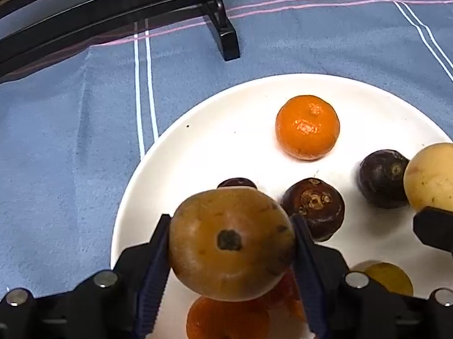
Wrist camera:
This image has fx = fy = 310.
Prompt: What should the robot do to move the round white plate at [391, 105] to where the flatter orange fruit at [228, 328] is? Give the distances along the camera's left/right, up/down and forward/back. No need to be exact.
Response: Left by 13cm, down by 12cm, back by 8cm.

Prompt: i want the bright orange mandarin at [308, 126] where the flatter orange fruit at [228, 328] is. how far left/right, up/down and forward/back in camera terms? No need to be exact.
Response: Left by 5cm, down by 10cm, back by 6cm.

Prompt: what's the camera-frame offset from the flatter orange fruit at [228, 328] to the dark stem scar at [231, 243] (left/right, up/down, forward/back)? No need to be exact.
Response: Right by 0cm, up by 6cm, back by 4cm.

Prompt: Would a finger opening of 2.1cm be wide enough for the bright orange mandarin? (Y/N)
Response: N.

